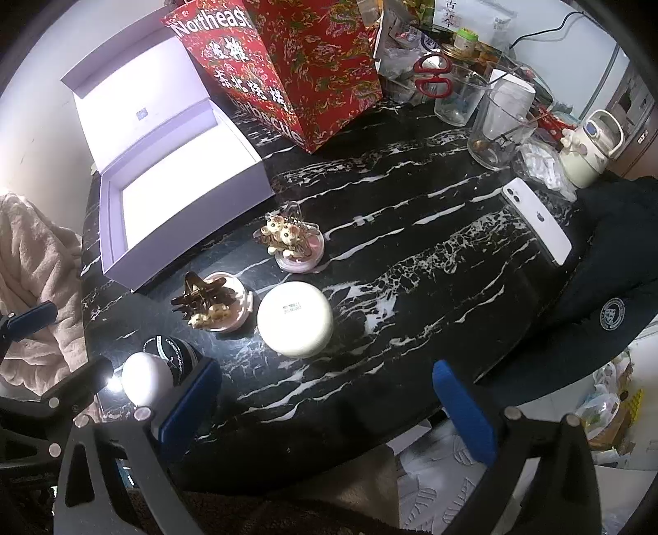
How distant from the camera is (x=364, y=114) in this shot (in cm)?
33.9

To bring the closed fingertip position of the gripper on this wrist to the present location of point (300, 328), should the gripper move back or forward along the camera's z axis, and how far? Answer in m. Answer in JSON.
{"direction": "forward", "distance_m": 0.036}

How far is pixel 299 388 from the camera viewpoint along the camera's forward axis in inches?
8.61

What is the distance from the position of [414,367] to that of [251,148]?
0.935 ft

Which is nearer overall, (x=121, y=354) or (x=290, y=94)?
(x=290, y=94)

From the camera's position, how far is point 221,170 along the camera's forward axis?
303mm

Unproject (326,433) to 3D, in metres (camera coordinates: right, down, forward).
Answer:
(0.000, 0.136, 0.204)

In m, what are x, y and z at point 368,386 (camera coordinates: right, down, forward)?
(0.039, 0.093, 0.218)

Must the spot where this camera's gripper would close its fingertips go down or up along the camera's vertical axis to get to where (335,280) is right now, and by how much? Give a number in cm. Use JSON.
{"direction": "up", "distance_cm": 4.1}

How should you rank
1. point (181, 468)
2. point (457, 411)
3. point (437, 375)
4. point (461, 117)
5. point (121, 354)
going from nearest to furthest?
point (457, 411)
point (437, 375)
point (181, 468)
point (121, 354)
point (461, 117)

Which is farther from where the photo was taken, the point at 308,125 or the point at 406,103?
the point at 406,103

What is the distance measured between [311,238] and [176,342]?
0.559ft

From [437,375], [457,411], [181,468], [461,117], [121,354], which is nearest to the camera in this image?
[457,411]

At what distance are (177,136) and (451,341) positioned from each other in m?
0.49

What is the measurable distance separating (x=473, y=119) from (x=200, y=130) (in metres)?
0.49

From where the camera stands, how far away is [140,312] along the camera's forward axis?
24.5 cm

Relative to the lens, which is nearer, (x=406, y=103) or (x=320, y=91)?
(x=320, y=91)

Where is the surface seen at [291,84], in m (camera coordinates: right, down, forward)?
(-0.036, -0.209, 0.200)

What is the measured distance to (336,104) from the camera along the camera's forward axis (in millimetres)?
274

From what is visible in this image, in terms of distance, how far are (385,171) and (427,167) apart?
64 mm

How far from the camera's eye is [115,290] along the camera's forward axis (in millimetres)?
256

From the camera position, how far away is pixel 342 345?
0.23 metres

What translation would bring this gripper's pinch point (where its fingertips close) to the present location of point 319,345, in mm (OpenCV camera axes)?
(-6, 5, 38)

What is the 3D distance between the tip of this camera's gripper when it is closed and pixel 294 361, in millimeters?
108

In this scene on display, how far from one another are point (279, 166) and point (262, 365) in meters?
0.24

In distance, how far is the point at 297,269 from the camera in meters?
0.25

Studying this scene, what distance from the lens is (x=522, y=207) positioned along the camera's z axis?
269mm
